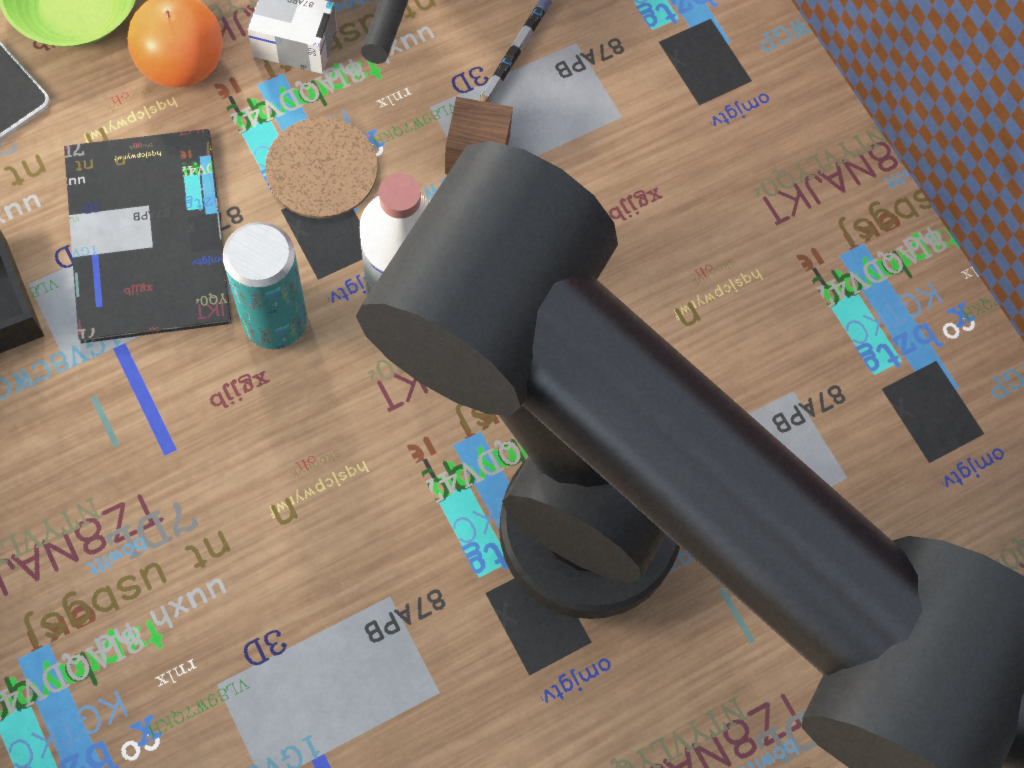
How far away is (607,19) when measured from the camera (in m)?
1.389

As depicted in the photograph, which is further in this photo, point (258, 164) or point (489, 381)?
point (258, 164)

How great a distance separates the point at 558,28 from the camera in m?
1.383

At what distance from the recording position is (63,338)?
1259 mm

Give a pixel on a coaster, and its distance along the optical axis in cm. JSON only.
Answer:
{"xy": [321, 167], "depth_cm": 131.9}

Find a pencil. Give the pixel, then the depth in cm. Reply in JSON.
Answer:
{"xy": [515, 50], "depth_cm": 136.1}

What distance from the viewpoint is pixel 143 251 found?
4.195ft

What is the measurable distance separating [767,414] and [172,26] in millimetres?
584

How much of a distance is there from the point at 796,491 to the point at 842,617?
72 mm

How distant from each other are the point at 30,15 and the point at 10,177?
0.502 feet

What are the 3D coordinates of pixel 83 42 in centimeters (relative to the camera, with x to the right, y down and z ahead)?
(-36.3, -28.9, 131.7)

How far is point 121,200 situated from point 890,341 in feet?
2.136

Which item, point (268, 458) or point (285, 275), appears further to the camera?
point (268, 458)

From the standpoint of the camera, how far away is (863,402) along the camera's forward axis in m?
1.275

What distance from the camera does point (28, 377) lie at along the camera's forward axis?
124.6cm

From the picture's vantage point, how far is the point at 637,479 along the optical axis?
2.813ft

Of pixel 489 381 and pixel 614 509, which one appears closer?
pixel 489 381

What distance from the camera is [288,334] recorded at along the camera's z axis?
1.241 metres

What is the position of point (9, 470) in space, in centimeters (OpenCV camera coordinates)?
(-39.4, 6.8, 121.9)
